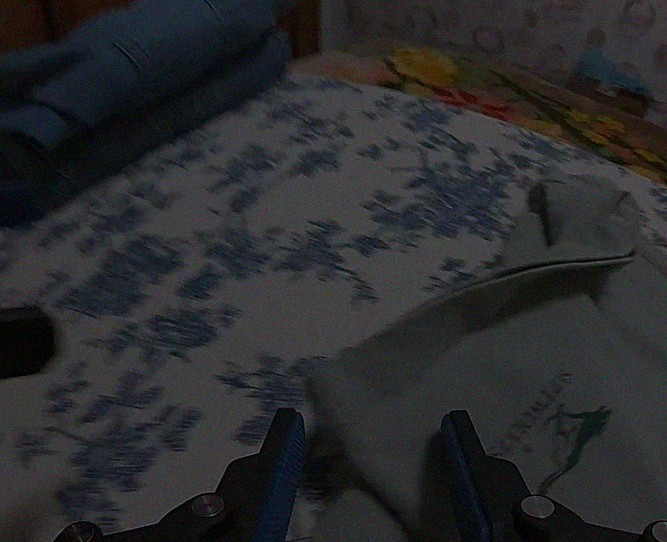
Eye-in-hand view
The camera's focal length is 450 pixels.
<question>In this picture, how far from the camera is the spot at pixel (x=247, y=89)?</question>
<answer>12.9 in</answer>
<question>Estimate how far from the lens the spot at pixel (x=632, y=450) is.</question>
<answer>4.7 in</answer>
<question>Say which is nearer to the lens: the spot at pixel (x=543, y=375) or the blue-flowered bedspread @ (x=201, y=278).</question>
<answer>the spot at pixel (x=543, y=375)</answer>
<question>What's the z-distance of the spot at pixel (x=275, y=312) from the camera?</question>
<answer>7.4 in</answer>
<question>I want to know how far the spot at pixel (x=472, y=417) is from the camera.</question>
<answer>5.1 in</answer>
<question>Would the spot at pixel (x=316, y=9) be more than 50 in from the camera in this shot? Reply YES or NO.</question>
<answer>YES</answer>
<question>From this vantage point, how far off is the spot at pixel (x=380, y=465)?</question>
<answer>4.6 in</answer>
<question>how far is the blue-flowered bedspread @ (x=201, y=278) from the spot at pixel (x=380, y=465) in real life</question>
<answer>4.9 in</answer>
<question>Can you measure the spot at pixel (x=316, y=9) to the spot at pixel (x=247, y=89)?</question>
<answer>81.6 in</answer>
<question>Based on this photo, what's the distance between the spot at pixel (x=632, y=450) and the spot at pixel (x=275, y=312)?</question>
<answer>5.8 in</answer>
